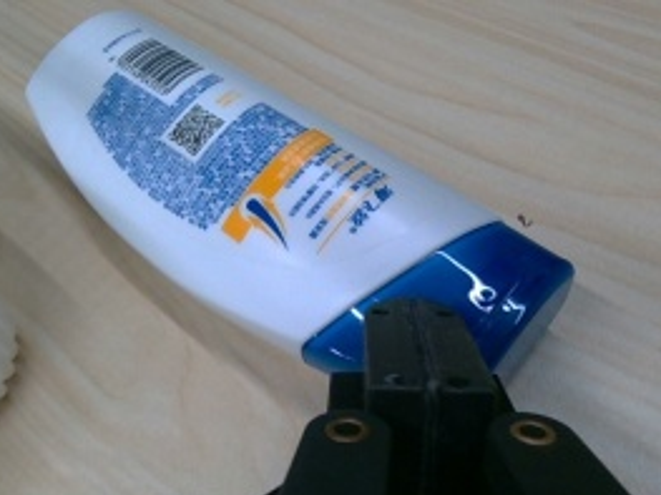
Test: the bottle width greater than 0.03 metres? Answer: Yes.
